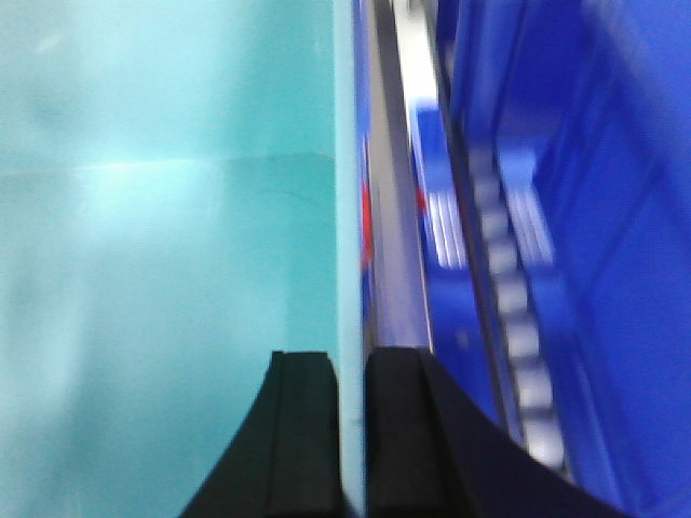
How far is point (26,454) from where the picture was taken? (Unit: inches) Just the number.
8.6
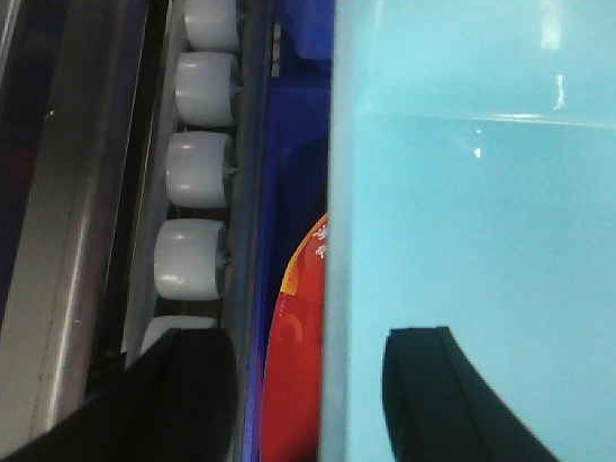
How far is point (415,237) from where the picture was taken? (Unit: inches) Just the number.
8.9
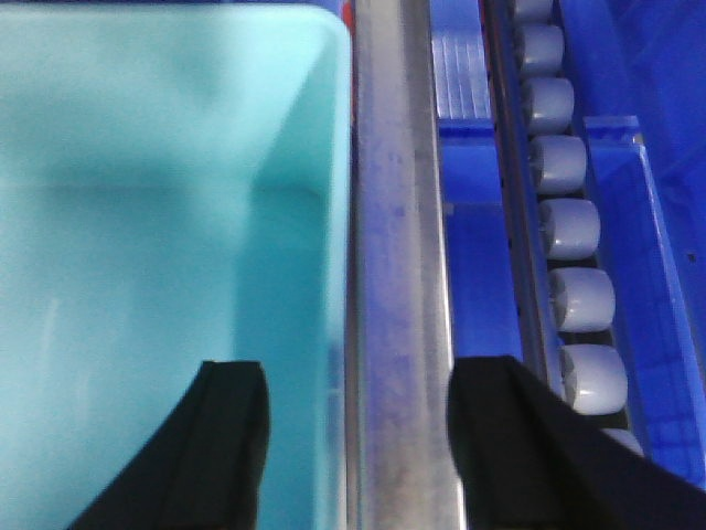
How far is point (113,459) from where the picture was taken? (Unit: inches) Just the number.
8.8
